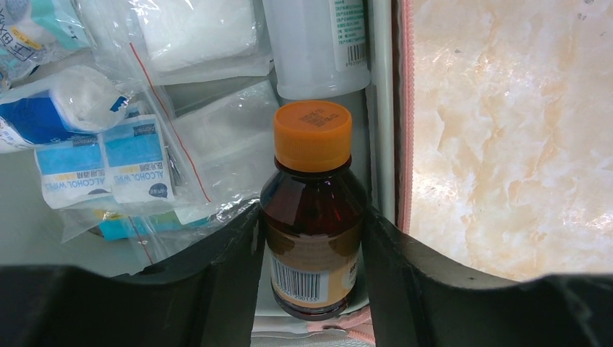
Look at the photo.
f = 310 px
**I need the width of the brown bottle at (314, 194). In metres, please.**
0.040 m

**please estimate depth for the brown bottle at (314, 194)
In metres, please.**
0.114 m

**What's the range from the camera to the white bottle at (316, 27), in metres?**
0.128 m

